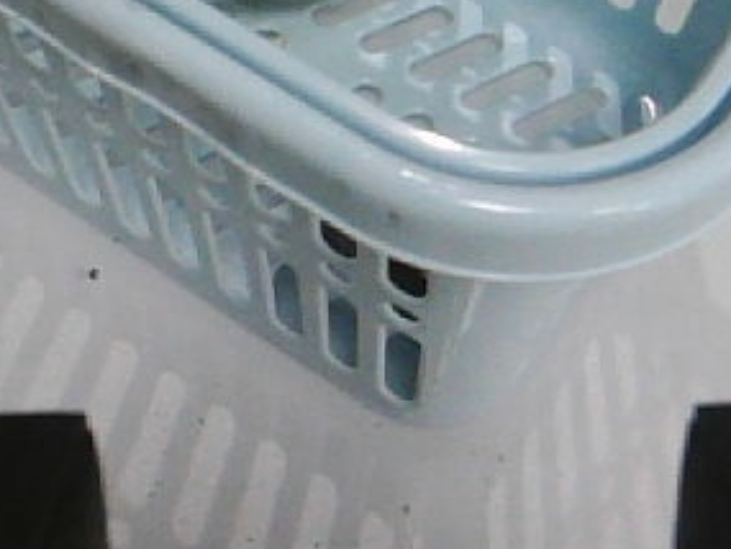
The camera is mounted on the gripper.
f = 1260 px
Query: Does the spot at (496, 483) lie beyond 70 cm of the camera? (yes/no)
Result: No.
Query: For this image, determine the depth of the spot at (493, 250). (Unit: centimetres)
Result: About 21.9 cm.
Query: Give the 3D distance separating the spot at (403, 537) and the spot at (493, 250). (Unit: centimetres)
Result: About 18.0 cm.
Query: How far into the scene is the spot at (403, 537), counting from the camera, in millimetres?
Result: About 379 mm.
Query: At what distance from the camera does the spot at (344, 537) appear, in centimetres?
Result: About 37.8 cm.
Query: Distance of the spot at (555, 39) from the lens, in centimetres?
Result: About 45.9 cm.
